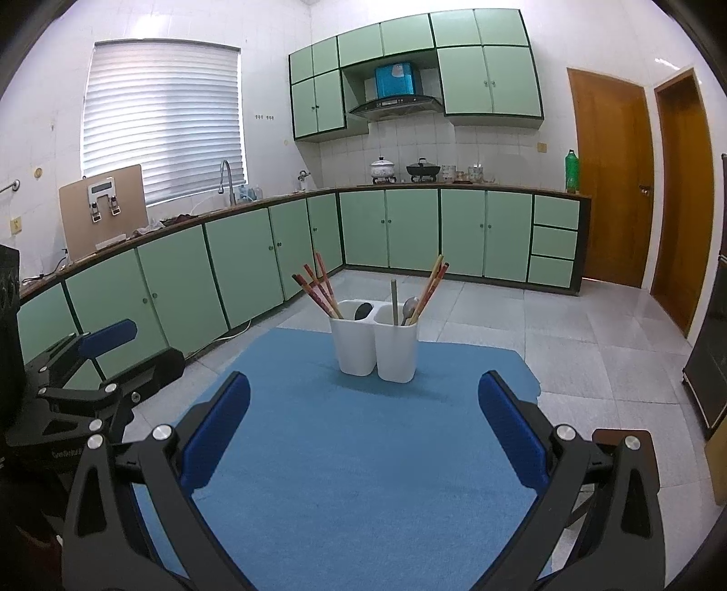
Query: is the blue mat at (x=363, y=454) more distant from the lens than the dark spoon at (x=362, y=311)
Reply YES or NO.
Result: NO
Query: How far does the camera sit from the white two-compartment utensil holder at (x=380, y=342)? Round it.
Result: It's roughly 45 centimetres from the lens.
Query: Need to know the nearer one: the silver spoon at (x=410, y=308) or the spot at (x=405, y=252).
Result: The silver spoon at (x=410, y=308) is closer.
